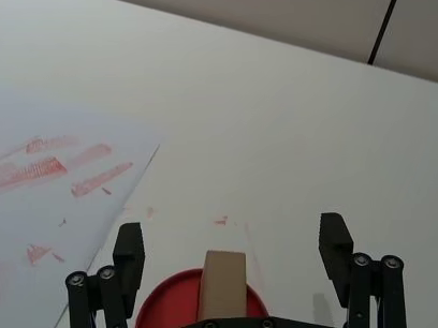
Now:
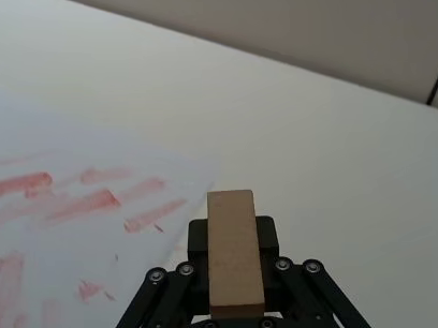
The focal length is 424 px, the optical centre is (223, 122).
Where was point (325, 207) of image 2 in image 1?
[269, 164]
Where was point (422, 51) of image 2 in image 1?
[362, 13]
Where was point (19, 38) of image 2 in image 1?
out of view
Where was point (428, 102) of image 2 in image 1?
[370, 62]
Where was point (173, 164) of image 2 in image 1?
[120, 130]
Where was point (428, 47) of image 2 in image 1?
[367, 9]
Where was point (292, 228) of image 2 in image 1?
[237, 185]
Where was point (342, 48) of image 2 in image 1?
[287, 12]
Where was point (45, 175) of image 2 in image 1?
out of view
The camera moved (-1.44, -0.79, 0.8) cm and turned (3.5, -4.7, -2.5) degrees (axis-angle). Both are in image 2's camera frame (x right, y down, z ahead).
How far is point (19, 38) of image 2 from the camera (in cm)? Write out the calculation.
Same point in image 1: out of view, so can't triangulate
Depth ≈ 40.6 cm
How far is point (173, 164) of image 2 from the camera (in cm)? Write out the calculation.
Same point in image 1: (120, 130)
Lens distortion: small
Without the rotation = (120, 130) rotated by (-3.5, 4.7, 2.5) degrees = (155, 152)
Parallax in x = 155 - 173 = -18 px
Pixels from centre = 155 - 223 = -68 px
Depth = (focal length × move right - pixels from centre × move ahead) / parallax = (424 × (-1.44) - (-68) × 0.8) / (-18) = (-610.56 - (-54.4)) / (-18) = -556.16 / (-18) = 30.9 cm
